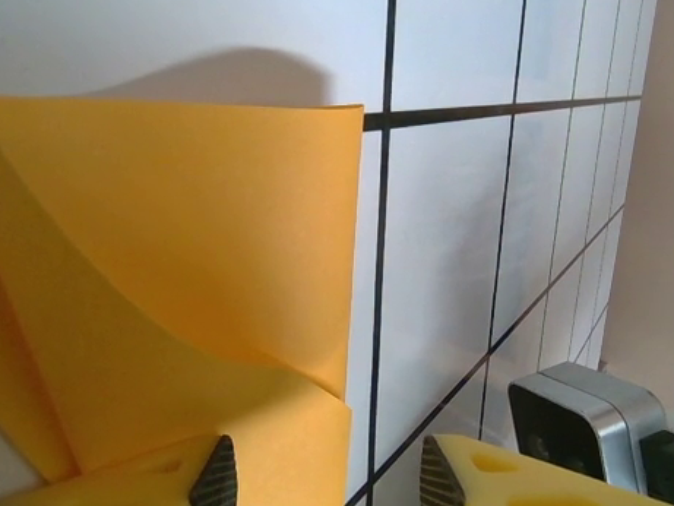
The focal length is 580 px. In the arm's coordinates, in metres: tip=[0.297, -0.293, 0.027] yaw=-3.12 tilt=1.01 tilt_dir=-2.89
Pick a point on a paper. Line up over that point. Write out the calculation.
Paper: pixel (141, 259)
Going straight down, the gripper lands at: (241, 425)
Gap right in the image: about -0.017 m
Gap up in the image: about 0.035 m
Image right, in the arm's axes = (cos(yaw), sin(yaw)) = (cos(-3.12), sin(-3.12)) = (-1.000, -0.022)
Image up, in the arm's axes = (-sin(yaw), cos(yaw)) = (0.022, -1.000)
Move = gap right * image right + gap up * image up = -0.017 * (-1.000, -0.022) + 0.035 * (0.022, -1.000) = (0.018, -0.035) m
Target = tip + move = (0.297, -0.293) + (0.018, -0.035) = (0.315, -0.328) m
Length of the move = sqrt(0.018^2 + (-0.035)^2) = 0.039 m
Lined up before moving (within 0.02 m)? 0.039 >= 0.02, so no
